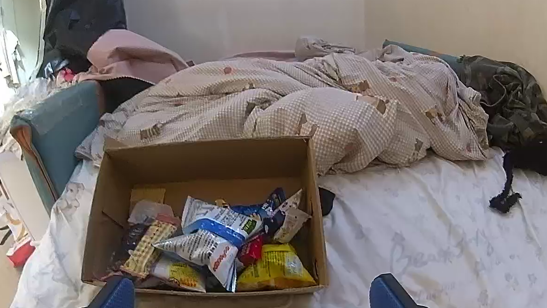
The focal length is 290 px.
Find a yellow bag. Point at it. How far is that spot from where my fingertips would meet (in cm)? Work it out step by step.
Where the fingertips would meet: at (254, 274), depth ≈ 12.9 cm
Yellow bag: at (280, 269), depth ≈ 31.9 cm
Ahead = object depth - fingertip depth = 31.9 - 12.9 = 19.0 cm
Right of the fingertips ≈ 3.1 cm
Down from the fingertips ≈ 4.7 cm
Straight-line distance = √(ahead² + right² + down²) = √(19.0² + 3.1² + 4.7²) = 19.8 cm
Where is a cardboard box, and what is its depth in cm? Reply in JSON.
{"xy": [241, 172], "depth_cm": 42.1}
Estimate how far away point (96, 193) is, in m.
0.331
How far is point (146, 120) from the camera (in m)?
0.755
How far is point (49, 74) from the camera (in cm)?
85.9
